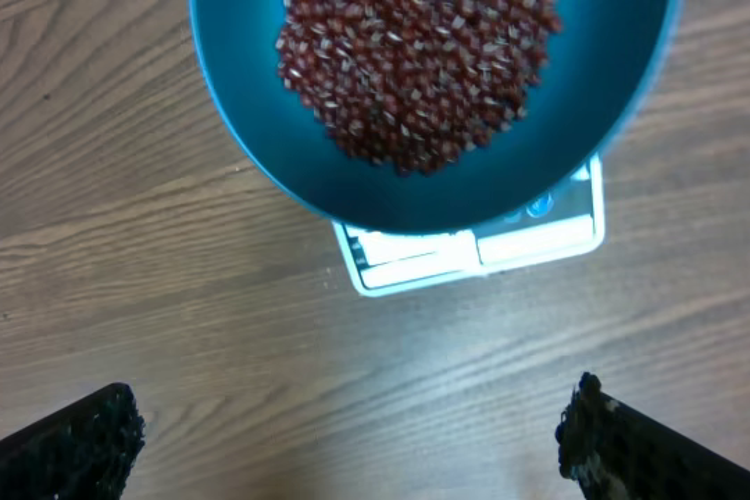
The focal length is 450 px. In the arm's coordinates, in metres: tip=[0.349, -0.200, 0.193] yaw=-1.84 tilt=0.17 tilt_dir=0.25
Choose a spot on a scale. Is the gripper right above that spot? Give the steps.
Scale: pixel (550, 231)
Where the gripper would land: (386, 209)
Offset right in the image ~ 0.097 m
Offset up in the image ~ -0.007 m
Image right, in the arm's axes = (cos(yaw), sin(yaw)) = (cos(-1.84), sin(-1.84)) = (-0.266, -0.964)
Image up, in the arm's axes = (-sin(yaw), cos(yaw)) = (0.964, -0.266)
Move = offset right * image right + offset up * image up = 0.097 * (-0.266, -0.964) + (-0.007) * (0.964, -0.266) = (-0.033, -0.092) m
New position = tip + move = (0.349, -0.200) + (-0.033, -0.092) = (0.316, -0.292) m
Distance to move = sqrt((-0.033)**2 + (-0.092)**2) = 0.098 m
Lined up (within 0.02 m)? 0.098 >= 0.02, so no
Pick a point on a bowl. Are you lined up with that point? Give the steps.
Bowl: pixel (606, 50)
Where the gripper would land: (386, 209)
Offset right in the image ~ 0.089 m
Offset up in the image ~ 0.084 m
Image right, in the arm's axes = (cos(yaw), sin(yaw)) = (cos(-1.84), sin(-1.84)) = (-0.266, -0.964)
Image up, in the arm's axes = (-sin(yaw), cos(yaw)) = (0.964, -0.266)
Move = offset right * image right + offset up * image up = 0.089 * (-0.266, -0.964) + 0.084 * (0.964, -0.266) = (0.057, -0.108) m
New position = tip + move = (0.349, -0.200) + (0.057, -0.108) = (0.406, -0.308) m
Distance to move = sqrt(0.057**2 + (-0.108)**2) = 0.122 m
Lined up (within 0.02 m)? 0.122 >= 0.02, so no
